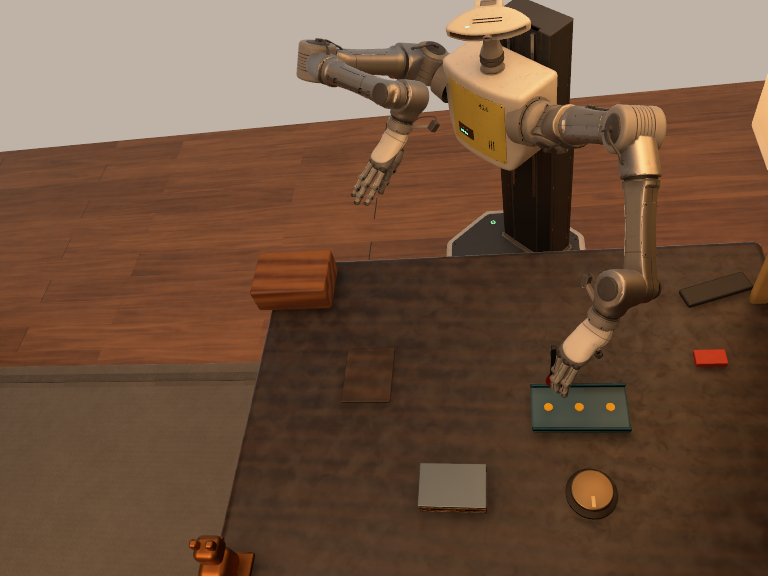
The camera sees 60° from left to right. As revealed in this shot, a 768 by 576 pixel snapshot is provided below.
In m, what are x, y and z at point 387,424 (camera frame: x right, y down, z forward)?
(0.009, 0.337, 1.626)

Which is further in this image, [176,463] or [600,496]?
[176,463]

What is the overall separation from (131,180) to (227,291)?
1.11 m

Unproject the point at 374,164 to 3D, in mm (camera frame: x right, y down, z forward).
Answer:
(-24, -309, 1646)

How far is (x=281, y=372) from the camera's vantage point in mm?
1775

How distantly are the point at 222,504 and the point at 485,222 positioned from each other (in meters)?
1.48

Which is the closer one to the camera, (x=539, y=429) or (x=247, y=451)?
(x=539, y=429)

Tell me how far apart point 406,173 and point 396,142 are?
169.8 centimetres

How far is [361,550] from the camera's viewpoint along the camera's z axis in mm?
1457

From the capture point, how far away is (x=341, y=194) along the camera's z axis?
10.829 feet

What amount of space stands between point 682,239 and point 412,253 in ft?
3.75

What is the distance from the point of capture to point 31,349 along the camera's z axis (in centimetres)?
307.1

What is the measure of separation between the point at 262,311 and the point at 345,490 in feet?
4.99

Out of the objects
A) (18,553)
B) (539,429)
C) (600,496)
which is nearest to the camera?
(600,496)

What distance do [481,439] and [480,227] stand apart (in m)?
1.27

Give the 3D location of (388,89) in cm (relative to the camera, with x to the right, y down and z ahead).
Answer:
(1.0, -45.7, 151.7)

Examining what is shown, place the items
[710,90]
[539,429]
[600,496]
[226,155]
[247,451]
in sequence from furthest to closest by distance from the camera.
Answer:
[226,155] → [710,90] → [247,451] → [539,429] → [600,496]

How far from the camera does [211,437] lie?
258.6cm

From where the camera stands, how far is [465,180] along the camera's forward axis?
3197 mm

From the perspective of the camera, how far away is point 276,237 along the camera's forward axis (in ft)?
10.52

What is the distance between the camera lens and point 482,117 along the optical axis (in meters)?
1.85

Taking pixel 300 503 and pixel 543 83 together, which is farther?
pixel 543 83

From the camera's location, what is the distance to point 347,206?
127.65 inches
